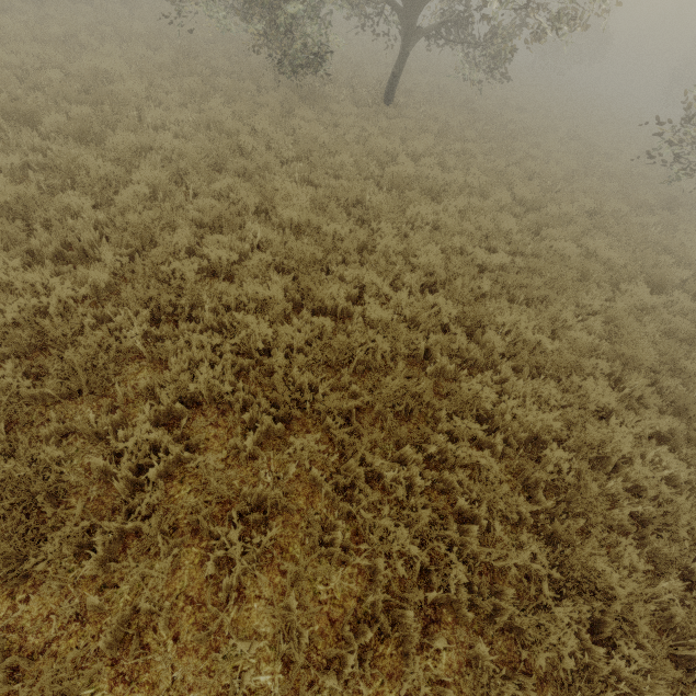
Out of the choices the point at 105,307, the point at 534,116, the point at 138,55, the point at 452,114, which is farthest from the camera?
the point at 534,116

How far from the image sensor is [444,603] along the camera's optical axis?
354 centimetres

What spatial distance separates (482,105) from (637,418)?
19.3 m

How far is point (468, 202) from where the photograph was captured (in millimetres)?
9886

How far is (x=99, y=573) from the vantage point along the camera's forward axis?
297 centimetres

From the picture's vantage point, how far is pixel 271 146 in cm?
961

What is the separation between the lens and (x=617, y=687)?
133 inches

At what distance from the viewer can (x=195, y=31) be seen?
15.8 metres

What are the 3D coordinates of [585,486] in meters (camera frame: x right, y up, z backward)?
(2.92, -1.69, -4.30)

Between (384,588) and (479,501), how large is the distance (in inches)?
59.3

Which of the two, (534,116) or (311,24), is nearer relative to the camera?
(311,24)

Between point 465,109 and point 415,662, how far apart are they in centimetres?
2065

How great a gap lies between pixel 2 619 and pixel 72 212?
556 cm

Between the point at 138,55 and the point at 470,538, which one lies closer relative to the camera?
the point at 470,538

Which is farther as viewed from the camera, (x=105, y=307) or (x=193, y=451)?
(x=105, y=307)

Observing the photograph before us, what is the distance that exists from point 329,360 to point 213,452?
1970 millimetres

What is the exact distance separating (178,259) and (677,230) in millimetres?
15255

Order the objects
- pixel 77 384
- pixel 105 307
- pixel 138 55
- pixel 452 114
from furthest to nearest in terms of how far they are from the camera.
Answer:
pixel 452 114
pixel 138 55
pixel 105 307
pixel 77 384

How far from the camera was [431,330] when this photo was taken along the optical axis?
19.6 feet

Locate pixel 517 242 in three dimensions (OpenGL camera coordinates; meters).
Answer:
(4.29, 2.65, -8.83)

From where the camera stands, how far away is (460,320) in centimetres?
644

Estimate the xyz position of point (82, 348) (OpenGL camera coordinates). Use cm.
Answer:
(-290, 0, -384)

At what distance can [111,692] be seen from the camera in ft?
8.80
